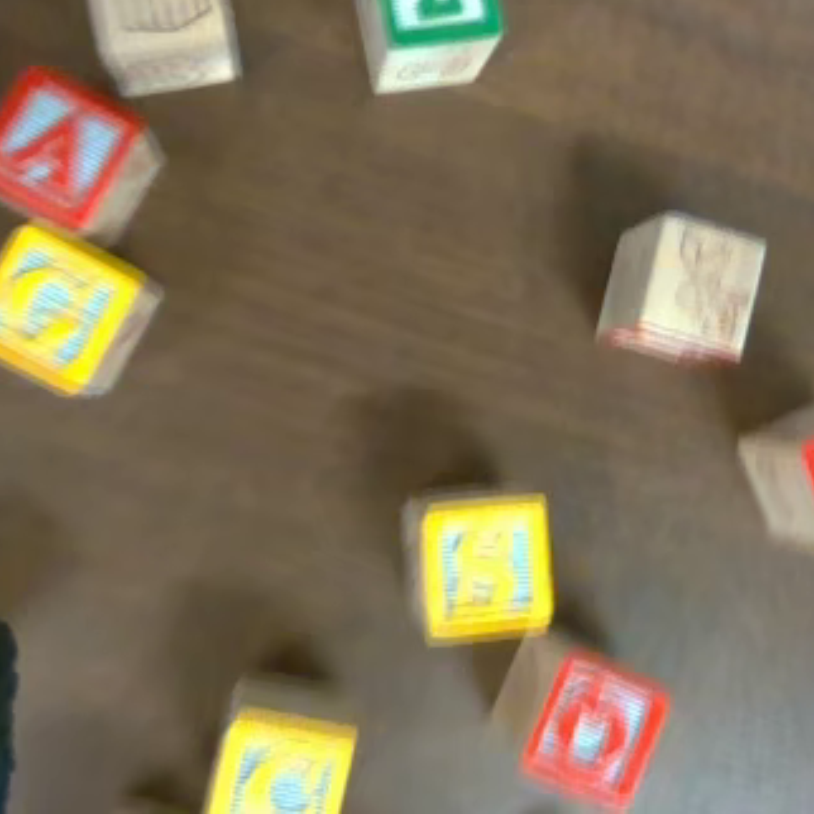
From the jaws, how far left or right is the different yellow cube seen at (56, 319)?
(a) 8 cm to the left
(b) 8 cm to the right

a

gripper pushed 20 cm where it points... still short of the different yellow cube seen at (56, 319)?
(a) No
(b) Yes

a

